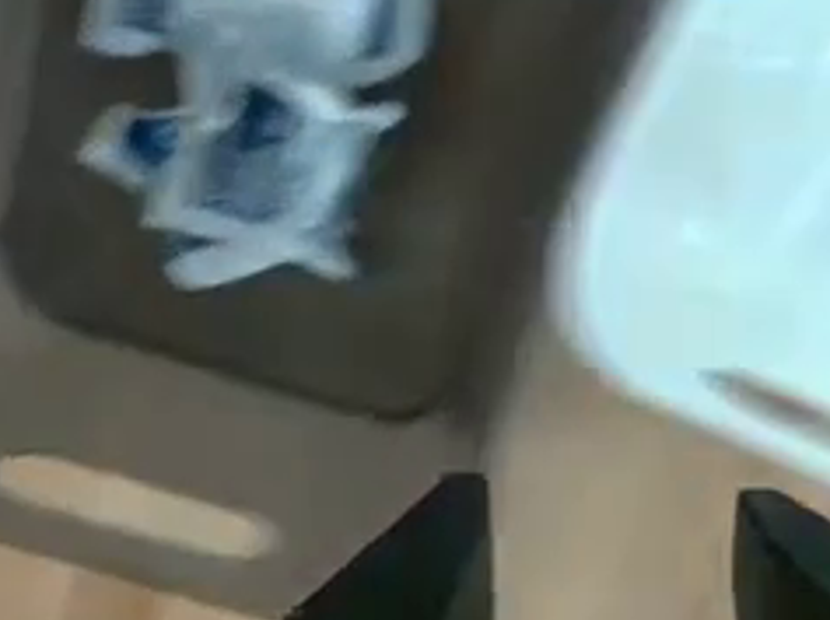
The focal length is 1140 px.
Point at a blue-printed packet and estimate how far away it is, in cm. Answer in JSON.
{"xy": [253, 190], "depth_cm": 27.3}
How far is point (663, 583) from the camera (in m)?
0.356
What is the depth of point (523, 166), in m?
0.271
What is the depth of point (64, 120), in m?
0.266
